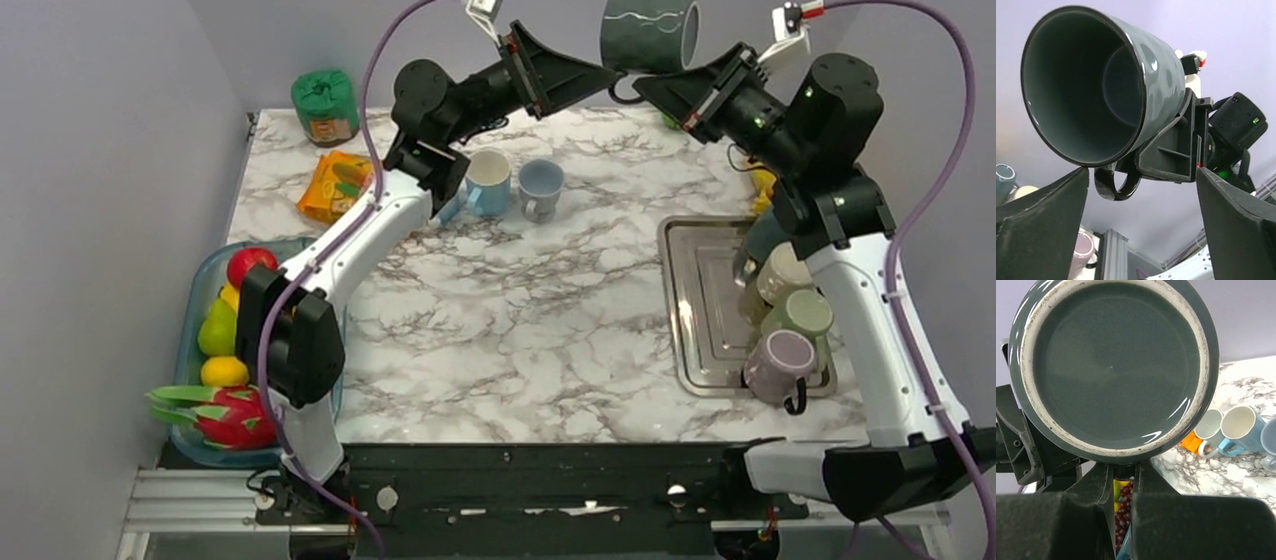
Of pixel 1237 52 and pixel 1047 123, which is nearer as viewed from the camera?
pixel 1047 123

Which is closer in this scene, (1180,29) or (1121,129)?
(1121,129)

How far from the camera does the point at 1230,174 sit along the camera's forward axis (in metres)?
0.321

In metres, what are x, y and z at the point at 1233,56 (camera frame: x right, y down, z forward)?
(0.262, -0.225, 0.596)

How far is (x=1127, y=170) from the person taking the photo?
7.08 inches

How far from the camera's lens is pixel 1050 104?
6.30 inches

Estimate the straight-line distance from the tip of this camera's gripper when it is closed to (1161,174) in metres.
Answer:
0.058

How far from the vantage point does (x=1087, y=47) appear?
16.2 cm

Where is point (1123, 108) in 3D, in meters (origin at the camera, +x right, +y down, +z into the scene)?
(-0.011, -0.026, 0.193)

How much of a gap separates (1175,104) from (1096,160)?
0.228 feet

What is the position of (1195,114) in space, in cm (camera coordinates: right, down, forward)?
(6.7, -2.8, 25.3)

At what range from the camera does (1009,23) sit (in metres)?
0.572

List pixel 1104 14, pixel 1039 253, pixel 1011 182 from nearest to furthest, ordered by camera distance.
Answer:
pixel 1039 253 < pixel 1104 14 < pixel 1011 182

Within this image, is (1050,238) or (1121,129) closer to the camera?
(1050,238)

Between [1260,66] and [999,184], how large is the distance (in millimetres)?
726

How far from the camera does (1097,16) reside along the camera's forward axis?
0.114m

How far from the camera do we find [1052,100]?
16.1cm

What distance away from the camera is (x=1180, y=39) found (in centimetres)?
57.7

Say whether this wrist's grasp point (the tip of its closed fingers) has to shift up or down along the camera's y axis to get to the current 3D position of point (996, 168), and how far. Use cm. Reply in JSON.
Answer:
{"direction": "down", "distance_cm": 4.5}

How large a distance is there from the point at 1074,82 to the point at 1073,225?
10.1cm

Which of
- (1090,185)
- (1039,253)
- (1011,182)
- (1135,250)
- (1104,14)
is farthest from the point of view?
(1135,250)

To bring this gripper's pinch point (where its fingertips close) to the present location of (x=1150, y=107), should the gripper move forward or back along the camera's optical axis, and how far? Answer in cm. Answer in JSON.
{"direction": "back", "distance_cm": 2.6}

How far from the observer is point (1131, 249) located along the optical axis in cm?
84.7

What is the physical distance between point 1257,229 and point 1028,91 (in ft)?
0.476

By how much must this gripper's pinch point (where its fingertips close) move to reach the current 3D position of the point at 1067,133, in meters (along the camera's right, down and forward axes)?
(-0.051, -0.025, 0.013)

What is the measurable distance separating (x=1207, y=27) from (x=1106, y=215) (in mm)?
672

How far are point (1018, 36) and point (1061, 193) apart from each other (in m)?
0.607
